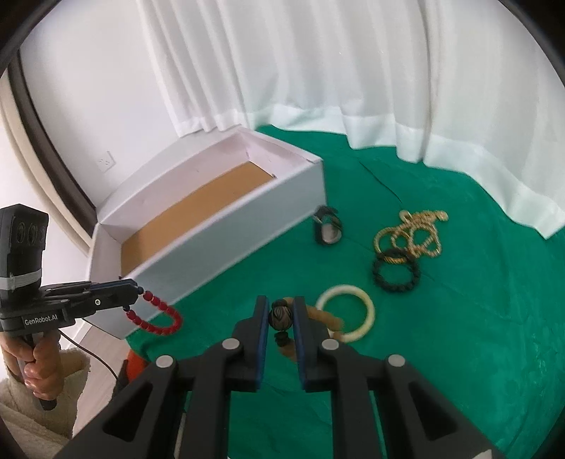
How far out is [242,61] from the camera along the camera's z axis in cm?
51.5

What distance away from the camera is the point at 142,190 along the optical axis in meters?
0.455

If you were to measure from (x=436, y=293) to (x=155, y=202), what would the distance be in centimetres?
62.6

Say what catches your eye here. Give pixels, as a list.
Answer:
- white bangle [348, 317]
- red bead bracelet [159, 316]
- gold bangle [413, 232]
- black bead bracelet [395, 270]

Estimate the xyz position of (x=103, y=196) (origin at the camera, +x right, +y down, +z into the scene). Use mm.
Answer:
(-922, -238, 834)

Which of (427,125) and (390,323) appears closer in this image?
(390,323)

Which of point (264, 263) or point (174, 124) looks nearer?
point (264, 263)

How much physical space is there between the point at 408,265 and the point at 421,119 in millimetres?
332

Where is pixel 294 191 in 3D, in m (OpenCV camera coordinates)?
(0.023, -0.081, 0.336)

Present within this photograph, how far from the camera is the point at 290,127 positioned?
65.0 centimetres

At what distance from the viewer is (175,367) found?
0.199ft

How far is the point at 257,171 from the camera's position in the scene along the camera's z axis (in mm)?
529

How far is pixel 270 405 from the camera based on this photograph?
201 mm

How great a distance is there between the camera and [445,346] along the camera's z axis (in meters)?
0.188

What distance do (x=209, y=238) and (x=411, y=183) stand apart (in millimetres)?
399

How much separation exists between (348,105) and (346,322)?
48.6cm

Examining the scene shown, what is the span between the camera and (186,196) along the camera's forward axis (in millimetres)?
536

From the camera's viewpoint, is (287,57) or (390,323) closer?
(390,323)
